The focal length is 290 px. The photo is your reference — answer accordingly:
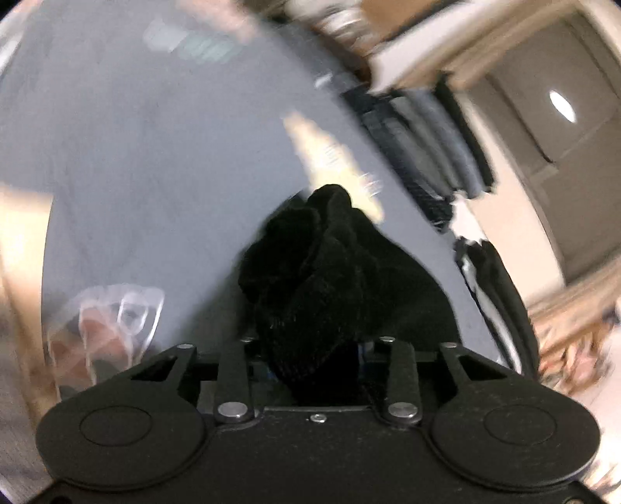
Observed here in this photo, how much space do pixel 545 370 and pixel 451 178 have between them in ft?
5.90

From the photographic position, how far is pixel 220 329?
173mm

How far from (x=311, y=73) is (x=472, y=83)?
124.1 centimetres

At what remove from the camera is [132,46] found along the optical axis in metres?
0.22

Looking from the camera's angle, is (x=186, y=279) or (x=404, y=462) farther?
(x=186, y=279)

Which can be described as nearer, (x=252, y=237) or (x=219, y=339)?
(x=219, y=339)

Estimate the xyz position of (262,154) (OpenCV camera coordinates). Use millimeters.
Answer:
(-64, -113, 319)

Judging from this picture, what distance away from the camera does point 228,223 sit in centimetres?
22.5

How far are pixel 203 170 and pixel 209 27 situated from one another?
414 mm

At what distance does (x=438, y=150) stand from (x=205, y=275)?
739 mm

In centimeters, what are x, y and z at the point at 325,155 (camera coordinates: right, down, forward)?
(1.1, -16.2, 46.9)

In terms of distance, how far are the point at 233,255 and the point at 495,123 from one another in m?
1.87

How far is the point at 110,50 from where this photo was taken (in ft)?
0.62

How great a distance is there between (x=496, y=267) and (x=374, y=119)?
543mm

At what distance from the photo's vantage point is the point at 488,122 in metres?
1.44

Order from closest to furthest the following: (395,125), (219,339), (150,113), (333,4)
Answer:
(219,339) → (150,113) → (395,125) → (333,4)

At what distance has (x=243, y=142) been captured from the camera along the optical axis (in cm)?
30.0

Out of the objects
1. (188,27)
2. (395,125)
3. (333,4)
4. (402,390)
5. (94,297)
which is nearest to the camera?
(402,390)

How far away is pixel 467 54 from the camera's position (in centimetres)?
119.9

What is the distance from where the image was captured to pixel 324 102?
650 mm

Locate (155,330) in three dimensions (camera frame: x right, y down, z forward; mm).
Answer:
(-90, 43, 138)

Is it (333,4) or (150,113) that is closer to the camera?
(150,113)

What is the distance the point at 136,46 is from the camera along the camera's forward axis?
8.80 inches
